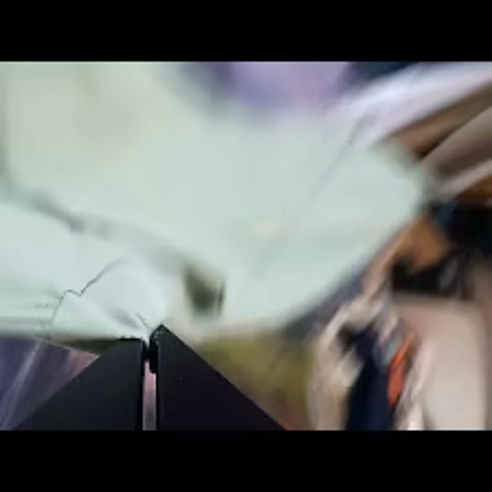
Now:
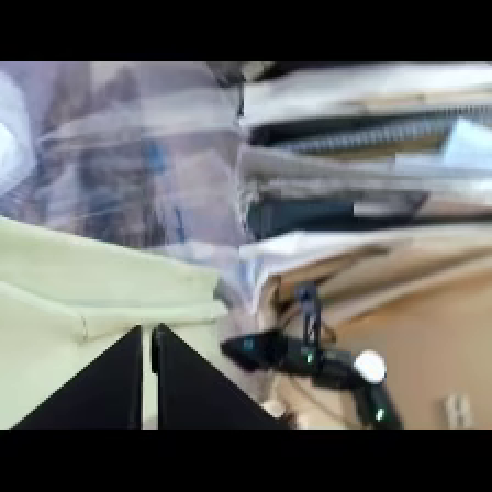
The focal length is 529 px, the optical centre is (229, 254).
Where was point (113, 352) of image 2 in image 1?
on the gripper
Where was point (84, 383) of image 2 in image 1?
on the gripper
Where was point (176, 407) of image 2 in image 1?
on the gripper
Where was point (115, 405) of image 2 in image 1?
on the gripper
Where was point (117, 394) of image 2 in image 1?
on the gripper
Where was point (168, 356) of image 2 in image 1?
on the gripper
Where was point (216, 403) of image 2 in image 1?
on the gripper
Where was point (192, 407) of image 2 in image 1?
on the gripper
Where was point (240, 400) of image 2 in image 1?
on the gripper
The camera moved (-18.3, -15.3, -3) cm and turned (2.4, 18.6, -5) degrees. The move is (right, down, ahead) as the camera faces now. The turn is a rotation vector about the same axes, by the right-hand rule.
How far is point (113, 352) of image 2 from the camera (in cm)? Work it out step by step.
Match in image 1: it moves with the camera, so can't triangulate
Depth by eye ≈ 13.6 cm
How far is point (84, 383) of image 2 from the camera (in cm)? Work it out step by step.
Match in image 1: it moves with the camera, so can't triangulate
Depth by eye ≈ 11.7 cm
